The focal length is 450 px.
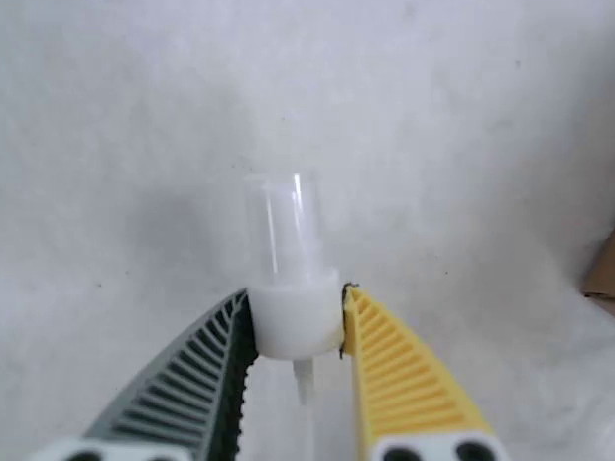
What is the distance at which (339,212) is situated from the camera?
0.15 m

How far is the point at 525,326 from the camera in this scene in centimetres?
15.6

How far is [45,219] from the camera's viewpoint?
0.442 ft

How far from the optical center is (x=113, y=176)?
13.7 cm

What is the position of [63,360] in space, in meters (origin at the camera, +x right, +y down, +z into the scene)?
(-0.074, 0.039, 0.136)

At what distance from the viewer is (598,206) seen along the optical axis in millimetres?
159

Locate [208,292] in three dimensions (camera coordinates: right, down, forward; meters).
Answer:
(-0.031, 0.020, 0.141)

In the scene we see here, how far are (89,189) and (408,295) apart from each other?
0.11 meters

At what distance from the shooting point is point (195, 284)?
14.1 cm

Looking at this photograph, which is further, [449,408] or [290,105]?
[290,105]

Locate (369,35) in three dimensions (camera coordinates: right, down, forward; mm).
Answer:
(20, -64, 147)

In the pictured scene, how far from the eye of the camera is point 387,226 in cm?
14.9

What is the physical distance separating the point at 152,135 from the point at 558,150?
13.7cm

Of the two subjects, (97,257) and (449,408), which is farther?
(97,257)

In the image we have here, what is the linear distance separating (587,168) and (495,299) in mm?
57

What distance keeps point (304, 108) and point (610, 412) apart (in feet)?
0.51

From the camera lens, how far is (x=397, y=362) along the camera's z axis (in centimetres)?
10.0

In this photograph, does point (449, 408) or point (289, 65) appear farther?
point (289, 65)

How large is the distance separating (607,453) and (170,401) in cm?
16.2

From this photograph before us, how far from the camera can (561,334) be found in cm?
15.8

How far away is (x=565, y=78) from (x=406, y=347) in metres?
0.12
